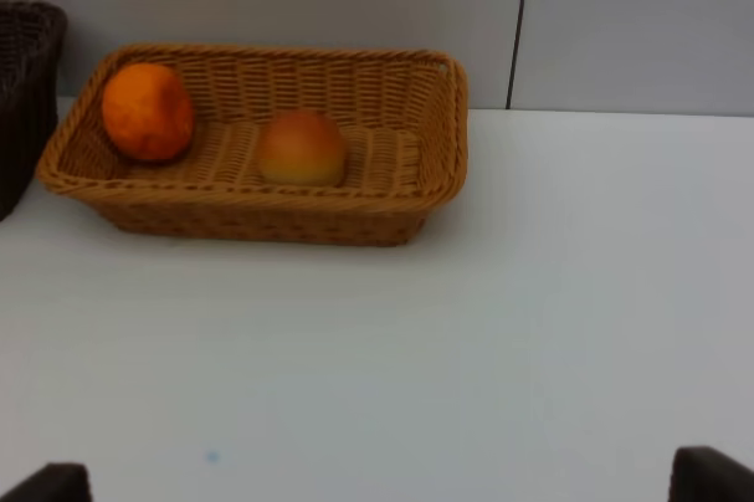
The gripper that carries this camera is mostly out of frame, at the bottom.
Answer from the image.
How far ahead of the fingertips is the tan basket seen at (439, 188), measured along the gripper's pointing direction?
~38.0 centimeters.

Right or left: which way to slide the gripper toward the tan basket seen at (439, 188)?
Right.

